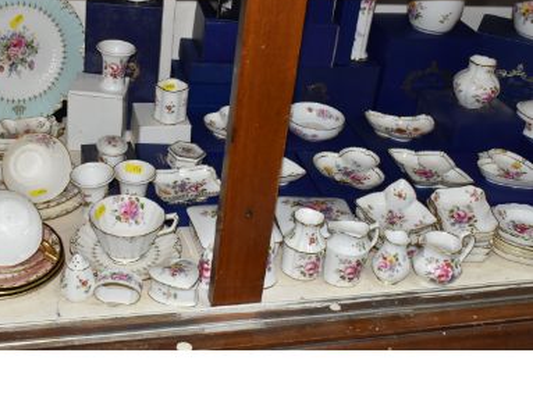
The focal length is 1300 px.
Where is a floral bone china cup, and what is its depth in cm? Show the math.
Position in the image: (128, 225)
Edges: (92, 227), (177, 223)
Size in pixels = √((177 - 92)² + (227 - 223)²) = 85 px
Real size ≈ 11.2 cm
Distance from the camera = focal length · real size / size in pixels = 1300 · 11.2 / 85 = 171.3 cm
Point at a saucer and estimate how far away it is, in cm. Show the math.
Position in the image: (137, 267)
Edges: (70, 248), (180, 256)
Size in pixels = √((180 - 70)² + (256 - 248)²) = 110 px
Real size ≈ 14.4 cm
Distance from the camera = focal length · real size / size in pixels = 1300 · 14.4 / 110 = 170.2 cm
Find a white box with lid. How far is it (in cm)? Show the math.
Position in the image: (93, 111)
Edges: (78, 149), (102, 75)
Size in pixels = √((102 - 78)² + (149 - 75)²) = 78 px
Real size ≈ 11.2 cm
Distance from the camera = focal length · real size / size in pixels = 1300 · 11.2 / 78 = 186.7 cm
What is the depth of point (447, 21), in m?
1.979
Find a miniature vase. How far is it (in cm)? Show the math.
Position in the image: (305, 245)
Edges: (299, 280), (309, 207)
Size in pixels = √((309 - 299)² + (280 - 207)²) = 74 px
Real size ≈ 9.5 cm
Distance from the camera = focal length · real size / size in pixels = 1300 · 9.5 / 74 = 166.9 cm
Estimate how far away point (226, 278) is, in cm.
161.0
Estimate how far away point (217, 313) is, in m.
1.629
